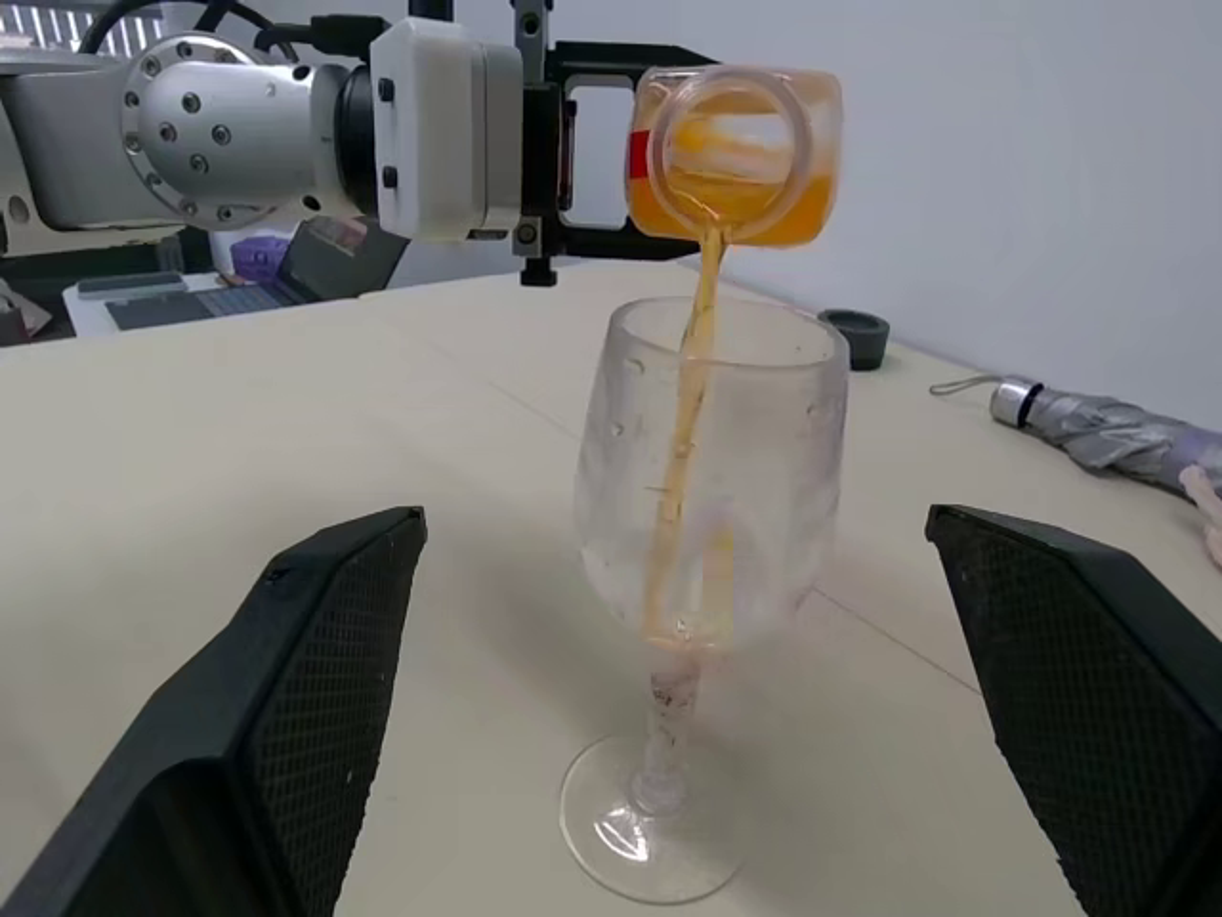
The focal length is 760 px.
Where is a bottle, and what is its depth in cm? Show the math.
Position in the image: (732, 144)
Endpoints: (629, 146), (837, 162)
Size in the image = sqrt((837 - 629)^2 + (162 - 146)^2) = 209 px
Real size: about 4.8 cm
Depth = focal length * real size / size in the image = 760 * 4.8 / 209 = 17.5 cm
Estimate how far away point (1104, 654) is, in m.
0.069
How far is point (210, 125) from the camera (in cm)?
22.0
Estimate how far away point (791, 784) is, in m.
0.273
